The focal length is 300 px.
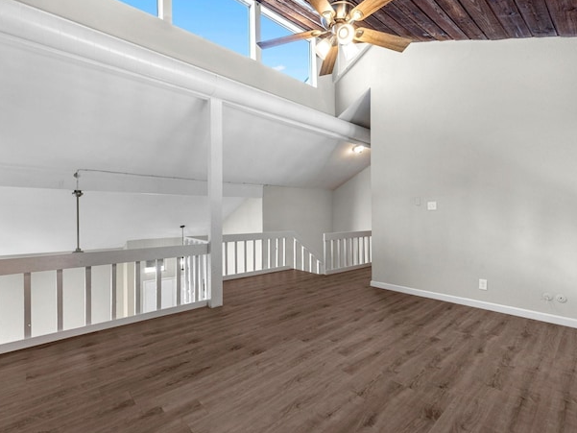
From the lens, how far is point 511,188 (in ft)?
10.9

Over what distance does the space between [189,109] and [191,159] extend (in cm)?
106

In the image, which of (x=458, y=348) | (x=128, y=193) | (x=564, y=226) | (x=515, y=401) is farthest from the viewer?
(x=128, y=193)

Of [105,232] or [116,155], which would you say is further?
[105,232]

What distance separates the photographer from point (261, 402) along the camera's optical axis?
180cm

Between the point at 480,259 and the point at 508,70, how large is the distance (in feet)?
7.07

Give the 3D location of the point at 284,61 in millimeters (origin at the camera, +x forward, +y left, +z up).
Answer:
(4997, 67, 2604)

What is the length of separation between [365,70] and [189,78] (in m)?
2.88

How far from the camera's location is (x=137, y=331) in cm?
286

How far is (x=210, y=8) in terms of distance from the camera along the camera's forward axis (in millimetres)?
4170

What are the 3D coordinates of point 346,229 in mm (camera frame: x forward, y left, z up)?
(7686, -1474, -341)

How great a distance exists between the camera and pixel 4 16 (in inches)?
92.8

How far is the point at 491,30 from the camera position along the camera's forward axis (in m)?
2.64

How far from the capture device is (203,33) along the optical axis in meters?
3.97

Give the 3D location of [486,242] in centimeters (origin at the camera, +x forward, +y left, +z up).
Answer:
(348, -229, -30)

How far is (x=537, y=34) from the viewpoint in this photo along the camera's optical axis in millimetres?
2636

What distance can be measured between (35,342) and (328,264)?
4.01 m

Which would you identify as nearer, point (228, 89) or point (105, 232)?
point (228, 89)

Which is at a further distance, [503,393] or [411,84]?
[411,84]

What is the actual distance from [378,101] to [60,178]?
15.3 feet

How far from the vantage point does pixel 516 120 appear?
10.7ft

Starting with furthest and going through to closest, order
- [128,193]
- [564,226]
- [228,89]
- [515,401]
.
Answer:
1. [128,193]
2. [228,89]
3. [564,226]
4. [515,401]

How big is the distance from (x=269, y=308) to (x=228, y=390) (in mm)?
1598
